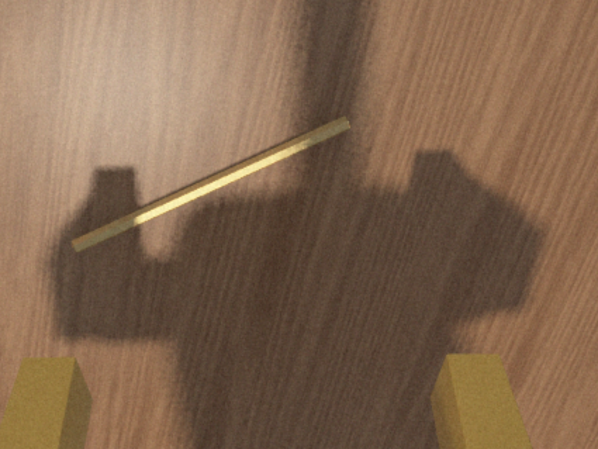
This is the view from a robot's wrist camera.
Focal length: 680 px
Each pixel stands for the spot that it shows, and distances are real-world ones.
How far are the spot at pixel 227,417 and the spot at pixel 138,346 from each other? Tell me briefly. 0.040 meters
What's the camera's distance to the spot at pixel 227,417? Tell me briefly. Close to 0.224 meters.
The spot at pixel 138,346 — depth? Tell me briefly. It's roughly 0.208 meters from the lens.
